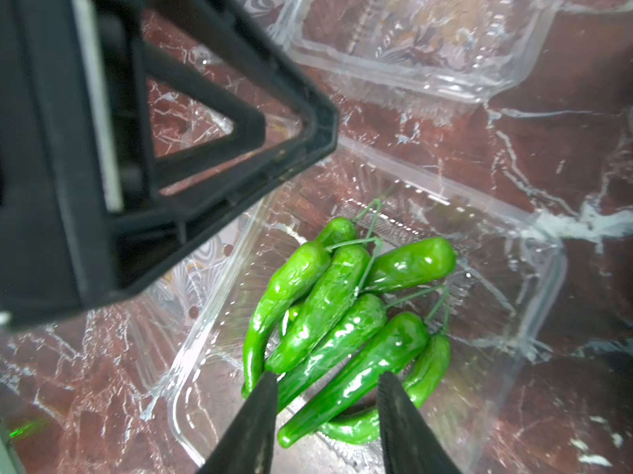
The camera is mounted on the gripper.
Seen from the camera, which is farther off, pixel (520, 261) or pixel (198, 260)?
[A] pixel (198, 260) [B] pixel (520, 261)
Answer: [A]
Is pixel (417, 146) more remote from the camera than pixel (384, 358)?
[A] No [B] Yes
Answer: [B]
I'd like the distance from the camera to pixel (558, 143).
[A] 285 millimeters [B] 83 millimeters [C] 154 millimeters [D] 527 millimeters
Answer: [C]
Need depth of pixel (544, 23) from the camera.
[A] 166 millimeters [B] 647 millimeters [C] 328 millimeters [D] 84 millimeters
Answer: [A]
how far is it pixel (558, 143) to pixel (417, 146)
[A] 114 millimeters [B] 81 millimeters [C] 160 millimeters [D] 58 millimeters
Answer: [B]
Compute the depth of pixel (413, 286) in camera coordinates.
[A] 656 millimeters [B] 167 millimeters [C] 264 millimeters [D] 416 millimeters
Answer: [B]
